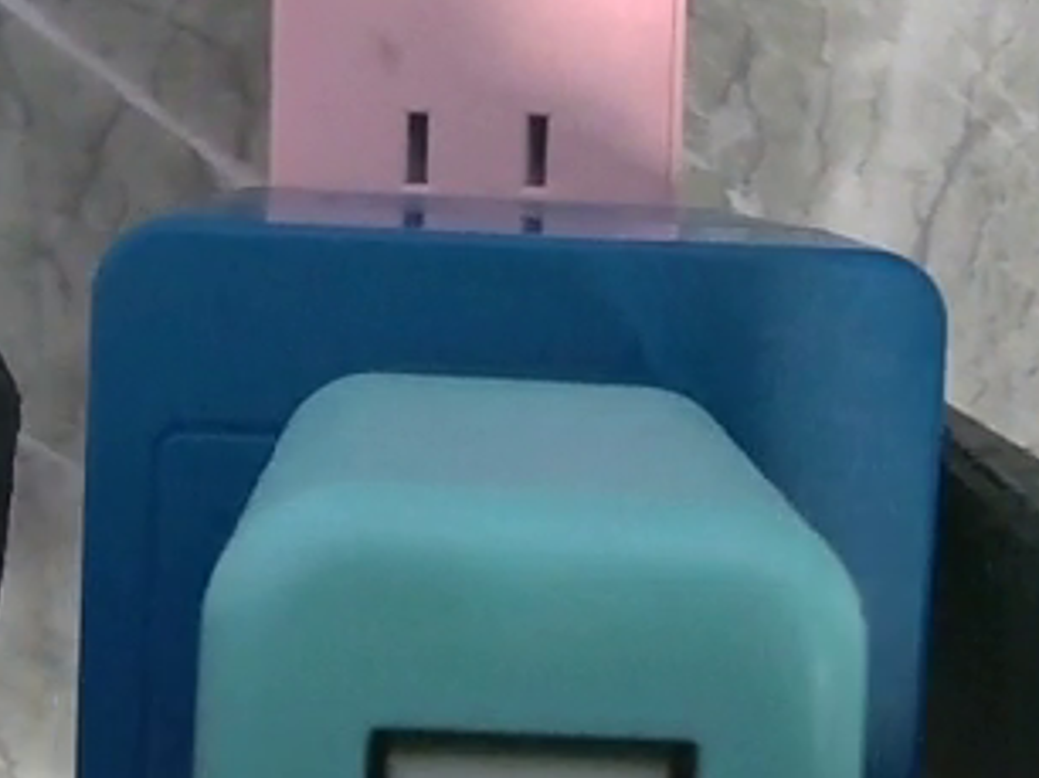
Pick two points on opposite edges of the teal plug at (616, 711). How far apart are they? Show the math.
True size ≈ 3.2 cm
Edges: (200, 694), (865, 722)
Size in pixels = √((865 − 200)² + (722 − 694)²) = 666 px
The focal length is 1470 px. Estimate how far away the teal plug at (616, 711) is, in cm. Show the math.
Distance from the camera = focal length × true size / size in pixels = 1470 × 3.2 / 666 = 7.1 cm
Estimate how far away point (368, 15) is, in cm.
15.4
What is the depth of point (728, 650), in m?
0.07
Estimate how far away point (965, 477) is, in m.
0.11
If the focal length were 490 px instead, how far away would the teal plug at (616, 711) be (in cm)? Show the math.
Distance from the camera = focal length × true size / size in pixels = 490 × 3.2 / 666 = 2.4 cm
